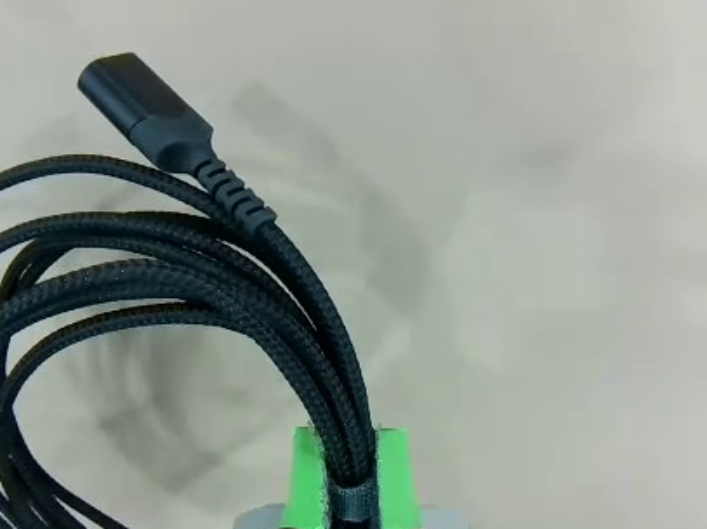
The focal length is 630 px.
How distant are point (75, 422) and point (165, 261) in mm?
126

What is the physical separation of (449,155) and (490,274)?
1.68 inches

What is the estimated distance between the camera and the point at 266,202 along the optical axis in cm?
20.2

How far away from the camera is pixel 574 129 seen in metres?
0.20

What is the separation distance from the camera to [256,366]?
21.2 centimetres

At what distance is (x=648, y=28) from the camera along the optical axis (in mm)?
197

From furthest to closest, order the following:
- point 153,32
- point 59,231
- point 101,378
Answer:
1. point 101,378
2. point 153,32
3. point 59,231

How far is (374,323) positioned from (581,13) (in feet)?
0.42

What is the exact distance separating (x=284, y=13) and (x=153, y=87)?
3.23 inches

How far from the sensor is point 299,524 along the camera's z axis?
10.8 centimetres

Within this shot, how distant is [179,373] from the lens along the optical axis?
8.33 inches

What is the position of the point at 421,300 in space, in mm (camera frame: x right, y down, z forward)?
(23, 12, 211)

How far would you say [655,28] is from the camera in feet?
0.65

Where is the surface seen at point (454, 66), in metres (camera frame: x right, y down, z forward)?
(0.033, -0.065, 0.197)

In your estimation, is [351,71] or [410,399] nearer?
[351,71]

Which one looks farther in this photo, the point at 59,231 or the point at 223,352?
the point at 223,352

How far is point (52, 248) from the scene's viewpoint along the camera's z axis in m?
0.14

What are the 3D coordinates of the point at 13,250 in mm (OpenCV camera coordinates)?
(-118, -7, 197)

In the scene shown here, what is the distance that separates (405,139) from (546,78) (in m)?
0.05

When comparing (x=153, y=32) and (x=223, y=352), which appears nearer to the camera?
(x=153, y=32)

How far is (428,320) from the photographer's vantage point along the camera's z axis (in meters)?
0.21

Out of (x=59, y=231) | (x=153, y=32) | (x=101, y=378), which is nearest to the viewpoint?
(x=59, y=231)

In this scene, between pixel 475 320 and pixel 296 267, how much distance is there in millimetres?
104
